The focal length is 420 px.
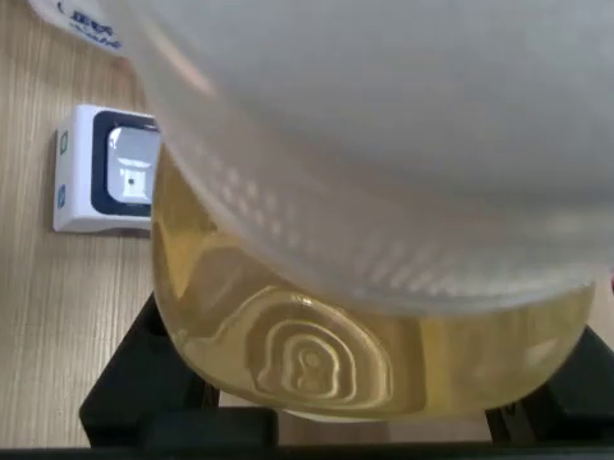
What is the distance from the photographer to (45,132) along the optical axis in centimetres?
34.4

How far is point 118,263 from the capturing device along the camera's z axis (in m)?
0.366

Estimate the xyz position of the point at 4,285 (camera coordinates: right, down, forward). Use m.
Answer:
(-0.228, 0.042, 0.308)

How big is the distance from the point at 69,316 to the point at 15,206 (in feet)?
0.317

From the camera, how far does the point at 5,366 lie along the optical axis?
0.301 metres

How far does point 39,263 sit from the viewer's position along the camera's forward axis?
1.068 ft

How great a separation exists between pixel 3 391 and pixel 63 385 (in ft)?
0.128

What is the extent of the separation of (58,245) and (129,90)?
0.167 meters

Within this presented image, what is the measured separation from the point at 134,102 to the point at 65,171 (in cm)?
12.5

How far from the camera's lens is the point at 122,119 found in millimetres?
327

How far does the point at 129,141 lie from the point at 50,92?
0.320ft

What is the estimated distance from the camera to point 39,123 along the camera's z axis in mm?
343

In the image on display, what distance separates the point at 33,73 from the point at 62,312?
203 millimetres

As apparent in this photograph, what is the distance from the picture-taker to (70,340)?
332 millimetres

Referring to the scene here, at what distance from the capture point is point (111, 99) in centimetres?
38.9

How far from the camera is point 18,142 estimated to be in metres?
0.330

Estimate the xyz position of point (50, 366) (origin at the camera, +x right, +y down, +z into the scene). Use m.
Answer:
(-0.200, 0.106, 0.320)

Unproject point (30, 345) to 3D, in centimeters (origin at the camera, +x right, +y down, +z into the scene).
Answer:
(-21.1, 8.8, 31.3)

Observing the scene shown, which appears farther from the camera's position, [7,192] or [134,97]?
[134,97]
